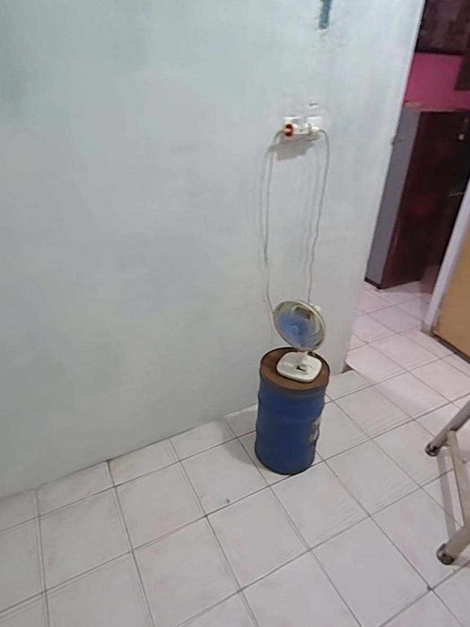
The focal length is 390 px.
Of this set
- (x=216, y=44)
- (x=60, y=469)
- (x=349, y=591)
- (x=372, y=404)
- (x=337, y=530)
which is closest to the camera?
(x=216, y=44)

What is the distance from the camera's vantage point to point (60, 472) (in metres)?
1.75

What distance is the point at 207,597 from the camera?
1.38 m

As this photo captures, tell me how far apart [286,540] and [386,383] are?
1160 mm

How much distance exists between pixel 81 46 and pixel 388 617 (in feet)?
6.57

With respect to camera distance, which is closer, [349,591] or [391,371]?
[349,591]

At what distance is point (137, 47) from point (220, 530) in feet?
5.67

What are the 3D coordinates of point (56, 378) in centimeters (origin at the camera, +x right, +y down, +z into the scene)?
(-76.5, 27.9, 167.6)

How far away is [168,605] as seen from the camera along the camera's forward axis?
135.1 cm

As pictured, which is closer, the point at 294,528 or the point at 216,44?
the point at 216,44

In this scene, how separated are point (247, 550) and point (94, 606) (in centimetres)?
56.5

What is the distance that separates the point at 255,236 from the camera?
1.65 meters

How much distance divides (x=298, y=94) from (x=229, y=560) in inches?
69.86

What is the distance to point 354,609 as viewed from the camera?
1348 millimetres

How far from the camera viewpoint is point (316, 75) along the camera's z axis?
1.46 m

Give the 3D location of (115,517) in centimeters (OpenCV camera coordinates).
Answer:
(-48.6, 83.0, 158.7)

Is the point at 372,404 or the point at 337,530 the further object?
the point at 372,404

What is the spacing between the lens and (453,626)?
129.5cm

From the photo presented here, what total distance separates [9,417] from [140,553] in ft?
2.50

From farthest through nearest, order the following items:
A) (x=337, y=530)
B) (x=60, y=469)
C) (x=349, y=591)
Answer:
(x=60, y=469) → (x=337, y=530) → (x=349, y=591)

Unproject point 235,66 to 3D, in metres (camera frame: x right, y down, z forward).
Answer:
(0.003, -0.822, 1.301)

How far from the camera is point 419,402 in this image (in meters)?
2.20

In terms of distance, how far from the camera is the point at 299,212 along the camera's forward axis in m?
1.71
